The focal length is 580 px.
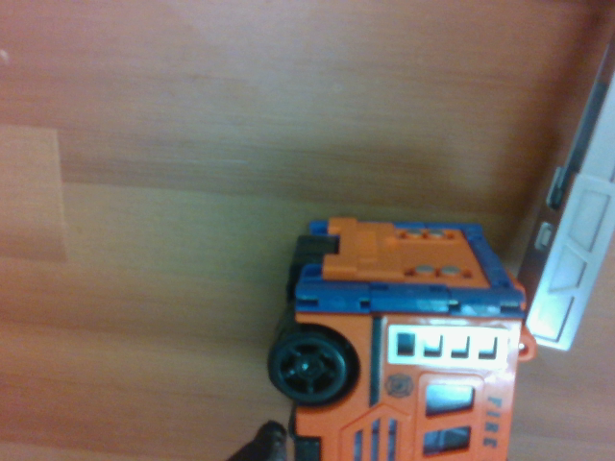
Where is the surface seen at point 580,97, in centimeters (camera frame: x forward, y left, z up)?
(17.0, -7.9, 3.9)

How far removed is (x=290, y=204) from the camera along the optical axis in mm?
187

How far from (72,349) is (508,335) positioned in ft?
0.499

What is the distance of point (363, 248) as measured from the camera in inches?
6.16

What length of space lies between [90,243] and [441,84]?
0.126 meters

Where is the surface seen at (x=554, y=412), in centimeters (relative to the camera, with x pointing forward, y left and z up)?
(19.8, -8.4, -6.1)

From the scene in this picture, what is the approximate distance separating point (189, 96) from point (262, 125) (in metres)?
0.024

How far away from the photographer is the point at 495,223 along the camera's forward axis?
0.602 feet

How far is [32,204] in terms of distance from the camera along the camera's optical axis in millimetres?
197

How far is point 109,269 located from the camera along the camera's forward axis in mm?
202

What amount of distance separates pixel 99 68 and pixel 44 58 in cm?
1.8

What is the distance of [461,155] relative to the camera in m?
0.179

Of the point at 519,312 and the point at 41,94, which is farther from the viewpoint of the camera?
the point at 41,94

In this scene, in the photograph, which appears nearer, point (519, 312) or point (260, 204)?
point (519, 312)

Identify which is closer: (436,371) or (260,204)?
(436,371)

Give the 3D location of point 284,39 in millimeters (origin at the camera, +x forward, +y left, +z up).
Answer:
(173, 7, 57)

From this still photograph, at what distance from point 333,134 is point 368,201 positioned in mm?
24

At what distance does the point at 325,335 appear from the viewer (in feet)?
0.442

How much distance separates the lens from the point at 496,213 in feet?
0.599

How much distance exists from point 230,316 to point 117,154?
66 millimetres

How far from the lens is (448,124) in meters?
0.177
